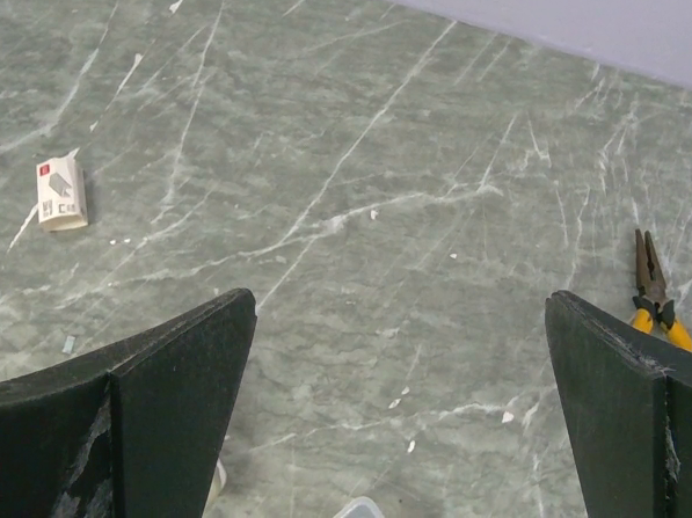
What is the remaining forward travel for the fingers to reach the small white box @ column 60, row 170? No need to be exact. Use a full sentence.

In the pointing direction, the distance still to close between the jaws and the small white box @ column 60, row 170 is 8 in.

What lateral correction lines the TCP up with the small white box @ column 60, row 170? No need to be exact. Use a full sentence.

The left/right gap between the gripper fingers and the small white box @ column 60, row 170 measures 11 in to the left.

